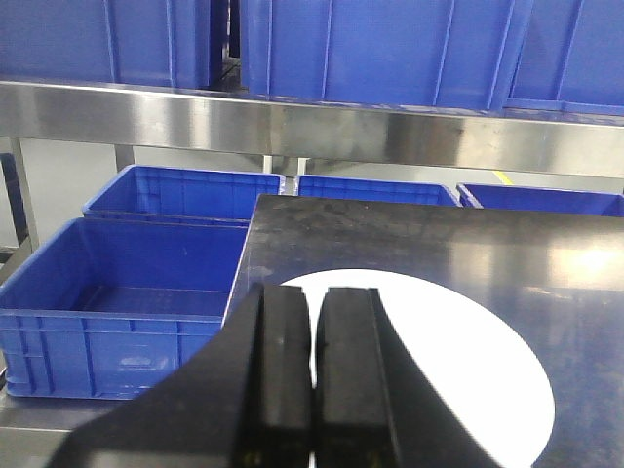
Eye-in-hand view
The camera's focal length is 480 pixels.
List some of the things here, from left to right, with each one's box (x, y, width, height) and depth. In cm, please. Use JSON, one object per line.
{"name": "blue plastic crate", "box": [0, 218, 247, 181], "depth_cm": 100.6}
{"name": "blue plastic crate", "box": [0, 0, 227, 88], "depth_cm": 55.0}
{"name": "metal shelf", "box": [0, 81, 624, 96], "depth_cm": 53.5}
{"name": "blue plastic crate", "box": [83, 166, 202, 59], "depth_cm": 131.7}
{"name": "blue plastic crate", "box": [241, 0, 291, 109], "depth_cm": 55.9}
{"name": "white round plate", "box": [285, 269, 270, 199], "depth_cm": 30.6}
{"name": "blue plastic crate", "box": [295, 176, 165, 31], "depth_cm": 126.7}
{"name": "blue plastic crate", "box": [457, 184, 167, 32], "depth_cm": 122.4}
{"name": "blue plastic crate", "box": [507, 0, 117, 115], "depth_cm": 65.0}

